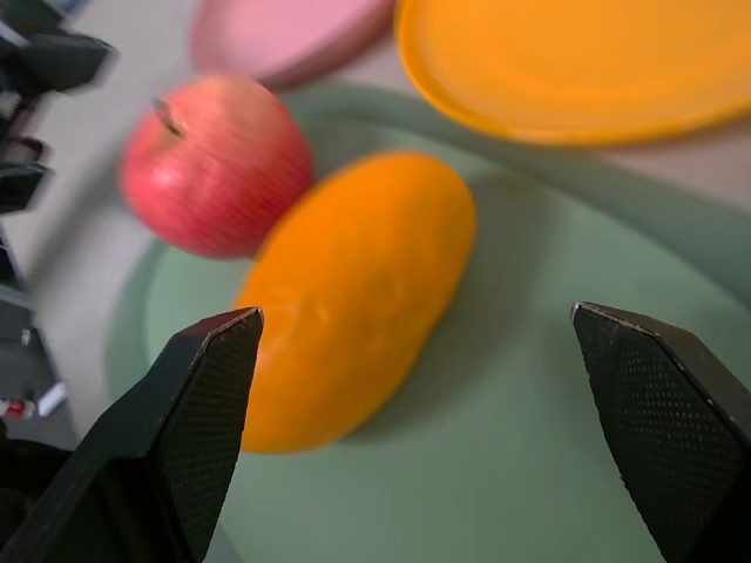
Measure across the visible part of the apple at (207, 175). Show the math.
Real span: about 7.4 cm
Edges: (158, 236), (273, 95)
Span in pixels = sqrt((273 - 158)^2 + (236 - 95)^2) = 182 px
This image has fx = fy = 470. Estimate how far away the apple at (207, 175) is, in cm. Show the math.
Distance = focal length * real span / span in pixels = 470 * 7.4 / 182 = 19.1 cm
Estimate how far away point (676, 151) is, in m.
0.148
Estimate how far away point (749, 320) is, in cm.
12.2
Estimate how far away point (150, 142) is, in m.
0.187
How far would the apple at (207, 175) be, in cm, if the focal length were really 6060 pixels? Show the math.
Distance = focal length * real span / span in pixels = 6060 * 7.4 / 182 = 246.4 cm
